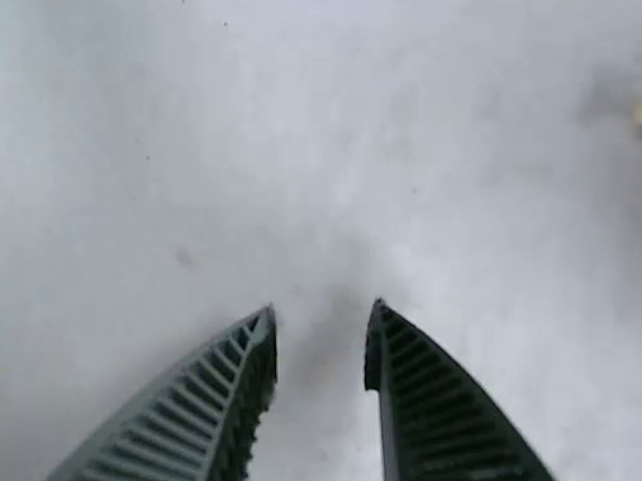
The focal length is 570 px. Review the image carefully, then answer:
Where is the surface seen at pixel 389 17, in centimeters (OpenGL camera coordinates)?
(1.8, 5.9, -15.0)

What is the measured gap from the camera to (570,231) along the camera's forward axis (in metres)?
0.141

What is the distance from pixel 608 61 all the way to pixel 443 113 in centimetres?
4.0

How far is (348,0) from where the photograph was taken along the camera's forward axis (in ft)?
0.500

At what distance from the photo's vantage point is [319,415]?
15.4 cm

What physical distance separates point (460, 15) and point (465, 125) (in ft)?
0.093

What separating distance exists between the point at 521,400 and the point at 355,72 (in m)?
0.094

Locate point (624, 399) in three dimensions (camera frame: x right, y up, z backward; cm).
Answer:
(7.2, -3.8, -13.9)

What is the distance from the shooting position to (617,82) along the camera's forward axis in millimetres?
139

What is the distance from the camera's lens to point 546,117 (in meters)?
0.142

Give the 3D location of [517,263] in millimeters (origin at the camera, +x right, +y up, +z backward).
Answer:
(49, -6, -144)

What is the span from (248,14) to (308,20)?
1.7cm

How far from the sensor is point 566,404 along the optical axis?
14.1 cm

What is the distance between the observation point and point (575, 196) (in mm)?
141

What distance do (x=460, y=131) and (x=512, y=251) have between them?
33 millimetres

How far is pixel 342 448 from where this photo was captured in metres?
0.153

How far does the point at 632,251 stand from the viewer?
0.139 meters
